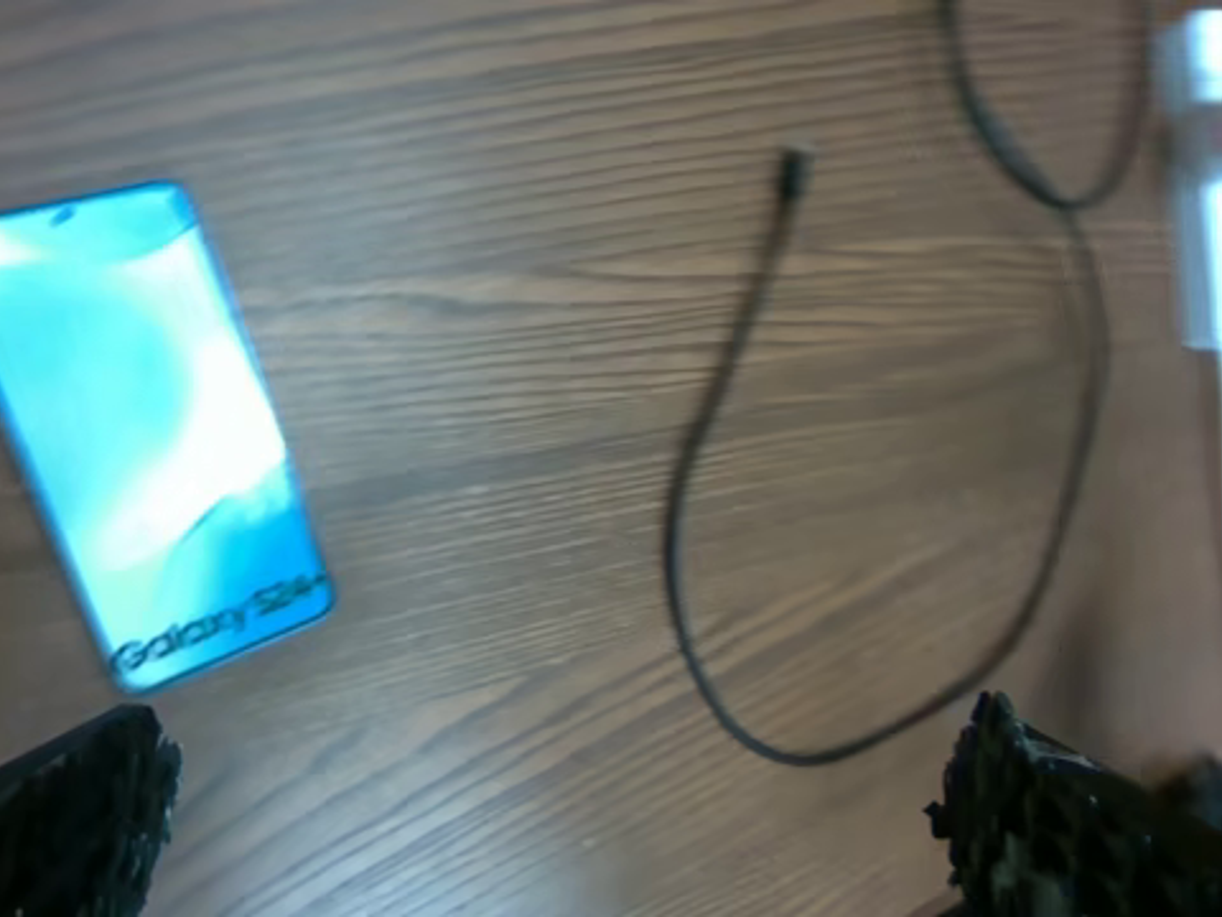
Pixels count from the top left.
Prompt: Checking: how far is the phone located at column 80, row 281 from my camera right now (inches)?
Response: 10.1

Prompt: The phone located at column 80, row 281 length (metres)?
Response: 0.154

